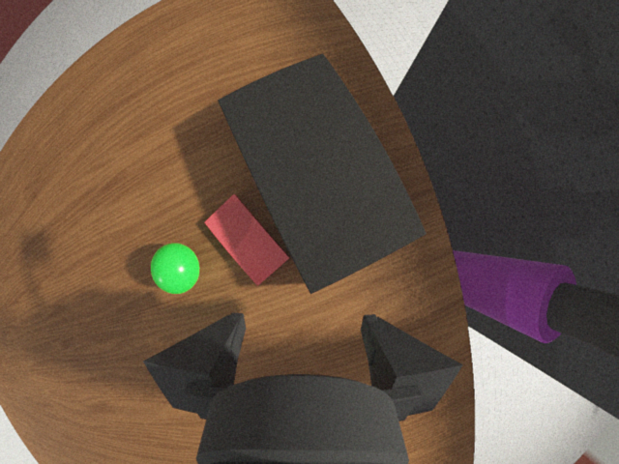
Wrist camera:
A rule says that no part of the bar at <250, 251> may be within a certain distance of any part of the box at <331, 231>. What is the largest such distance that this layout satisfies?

5 mm

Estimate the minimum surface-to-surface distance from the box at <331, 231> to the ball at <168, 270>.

70 mm

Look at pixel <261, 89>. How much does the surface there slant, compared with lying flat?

0°

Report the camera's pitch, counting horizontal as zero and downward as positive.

89°

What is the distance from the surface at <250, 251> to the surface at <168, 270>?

63 mm

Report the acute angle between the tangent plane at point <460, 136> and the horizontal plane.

90°

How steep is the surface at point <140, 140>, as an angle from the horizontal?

0°

